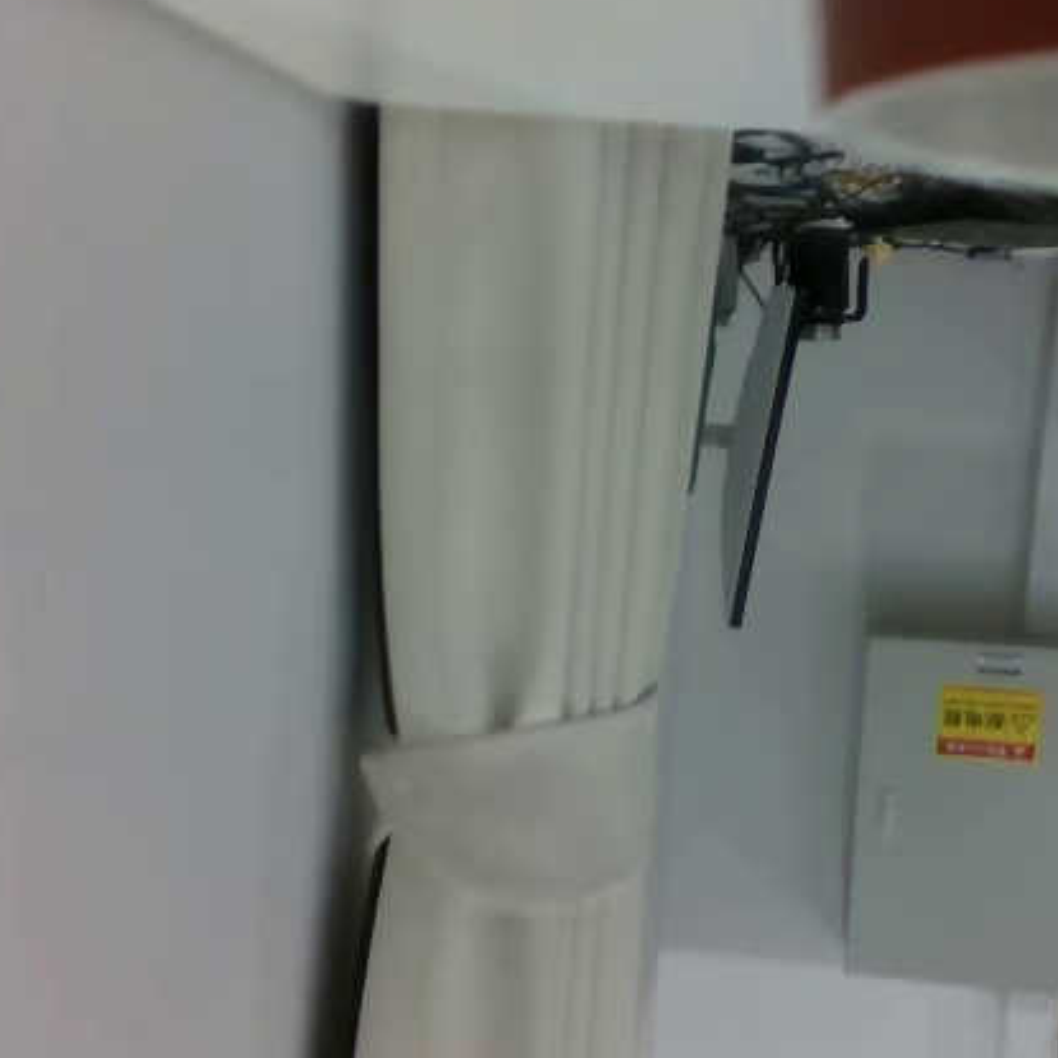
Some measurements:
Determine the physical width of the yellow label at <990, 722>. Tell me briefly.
Somewhere near 0.27 m.
